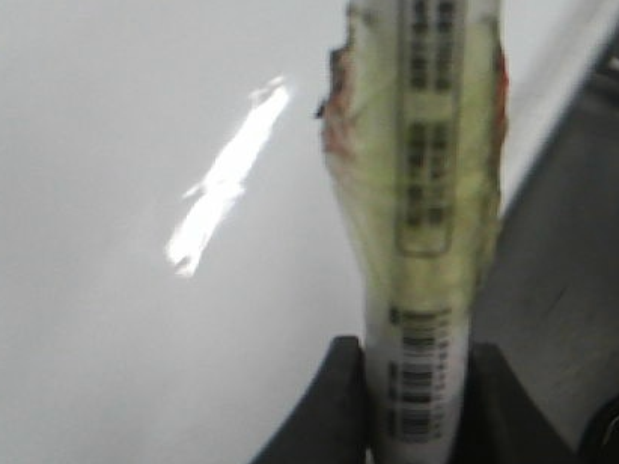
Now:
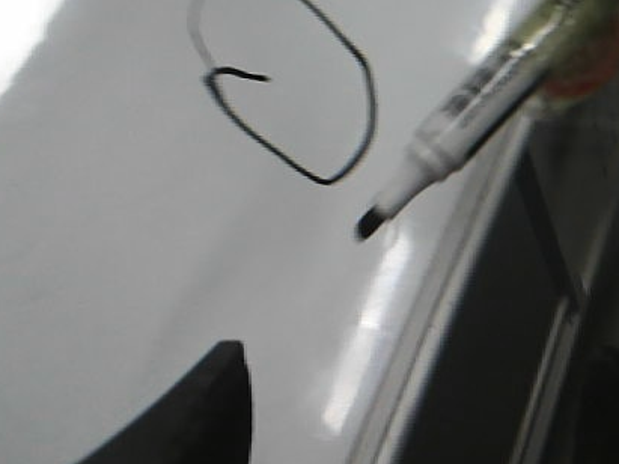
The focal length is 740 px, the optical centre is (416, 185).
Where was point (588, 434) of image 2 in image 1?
on the gripper
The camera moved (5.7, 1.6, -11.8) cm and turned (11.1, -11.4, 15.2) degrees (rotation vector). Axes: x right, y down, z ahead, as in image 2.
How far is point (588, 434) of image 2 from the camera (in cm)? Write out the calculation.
In image 1: it moves with the camera, so can't triangulate
Depth by eye ≈ 10.3 cm
